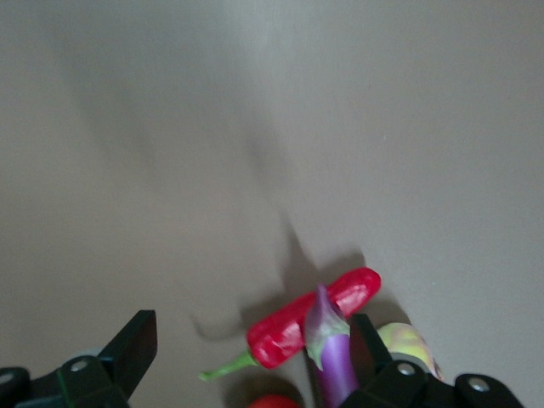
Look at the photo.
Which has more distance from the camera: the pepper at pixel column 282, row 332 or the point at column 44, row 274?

The point at column 44, row 274

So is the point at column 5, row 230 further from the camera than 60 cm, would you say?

No

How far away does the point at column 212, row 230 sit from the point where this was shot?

31 cm

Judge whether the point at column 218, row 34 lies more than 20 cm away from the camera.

Yes

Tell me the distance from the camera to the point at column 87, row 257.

32 cm

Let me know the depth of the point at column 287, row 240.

31 cm

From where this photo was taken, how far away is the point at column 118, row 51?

30 cm

